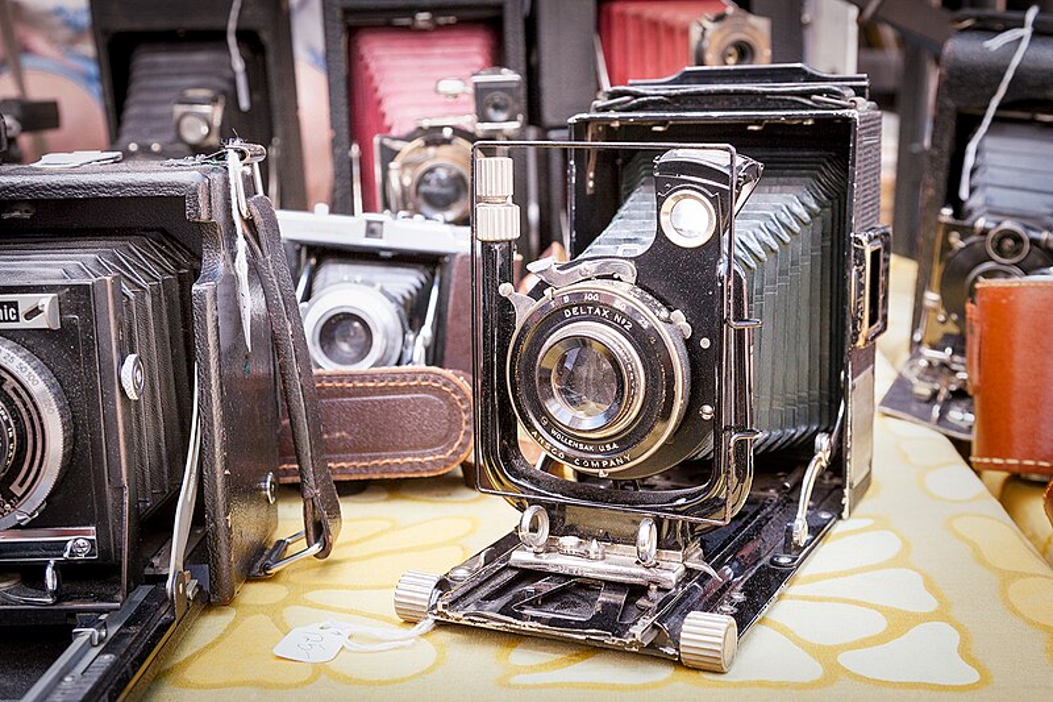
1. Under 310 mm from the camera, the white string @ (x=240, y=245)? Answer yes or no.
No.
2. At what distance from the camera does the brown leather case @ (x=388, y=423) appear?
About 679 mm.
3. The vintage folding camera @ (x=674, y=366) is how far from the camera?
About 552 mm.
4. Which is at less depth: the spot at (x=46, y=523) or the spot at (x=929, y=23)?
The spot at (x=46, y=523).
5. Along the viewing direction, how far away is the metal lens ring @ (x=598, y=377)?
About 560 mm.
